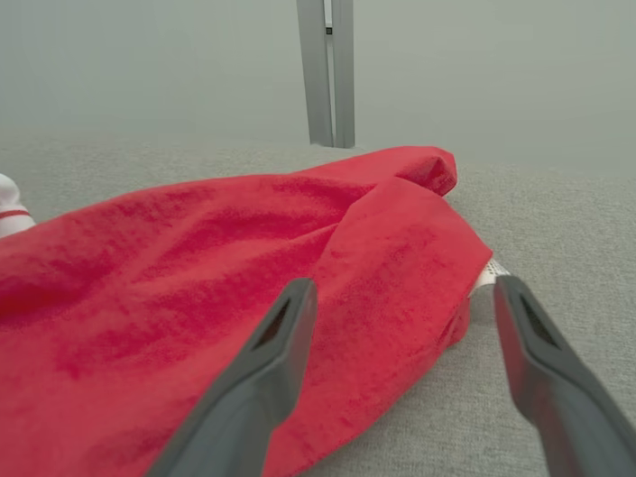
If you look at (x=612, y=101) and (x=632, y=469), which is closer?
(x=632, y=469)

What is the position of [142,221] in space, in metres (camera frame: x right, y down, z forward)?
(-0.077, -0.007, 0.214)

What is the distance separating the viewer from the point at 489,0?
0.575 m

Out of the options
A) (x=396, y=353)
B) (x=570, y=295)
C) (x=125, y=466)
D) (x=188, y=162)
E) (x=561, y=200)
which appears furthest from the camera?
(x=188, y=162)

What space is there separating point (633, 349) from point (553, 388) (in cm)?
17.0

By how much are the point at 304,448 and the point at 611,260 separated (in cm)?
21.8

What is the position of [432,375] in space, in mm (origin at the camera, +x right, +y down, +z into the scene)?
(51, 61, 192)

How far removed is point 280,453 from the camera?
0.489ft

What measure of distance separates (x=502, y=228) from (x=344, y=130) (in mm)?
492

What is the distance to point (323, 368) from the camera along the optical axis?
6.41 inches

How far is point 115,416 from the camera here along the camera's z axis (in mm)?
163

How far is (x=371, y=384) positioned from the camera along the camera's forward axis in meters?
0.162

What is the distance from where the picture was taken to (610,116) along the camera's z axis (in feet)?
1.978

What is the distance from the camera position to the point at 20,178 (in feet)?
1.251

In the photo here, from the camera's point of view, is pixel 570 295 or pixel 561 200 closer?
pixel 570 295

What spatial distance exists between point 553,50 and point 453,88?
14.6cm

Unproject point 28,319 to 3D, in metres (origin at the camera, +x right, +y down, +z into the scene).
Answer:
(-0.117, 0.033, 0.198)

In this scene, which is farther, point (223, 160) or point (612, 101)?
point (612, 101)

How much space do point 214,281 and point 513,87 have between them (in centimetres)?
59.3

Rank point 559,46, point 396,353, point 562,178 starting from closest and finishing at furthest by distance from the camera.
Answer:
point 396,353 → point 562,178 → point 559,46

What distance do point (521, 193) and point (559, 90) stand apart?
1.256 ft

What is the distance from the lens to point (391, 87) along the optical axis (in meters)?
0.680

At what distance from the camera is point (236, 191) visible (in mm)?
222
